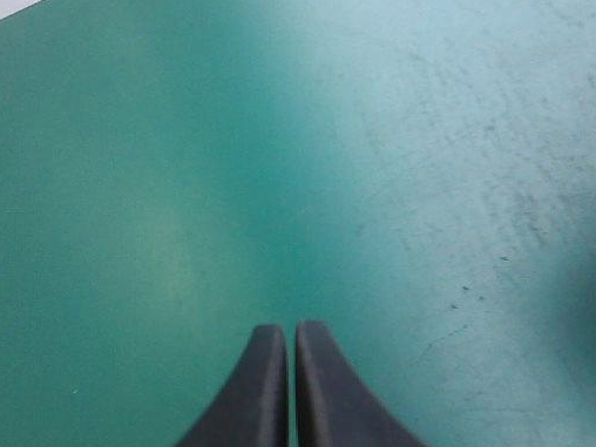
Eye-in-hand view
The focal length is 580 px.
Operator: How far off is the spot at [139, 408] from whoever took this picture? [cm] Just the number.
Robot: 38
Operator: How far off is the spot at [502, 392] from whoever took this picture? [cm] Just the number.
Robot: 33
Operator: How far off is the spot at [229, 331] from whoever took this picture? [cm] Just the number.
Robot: 38
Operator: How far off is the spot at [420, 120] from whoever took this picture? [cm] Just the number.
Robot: 41
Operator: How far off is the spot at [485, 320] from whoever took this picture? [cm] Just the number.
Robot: 34
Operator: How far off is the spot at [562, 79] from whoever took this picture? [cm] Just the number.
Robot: 39
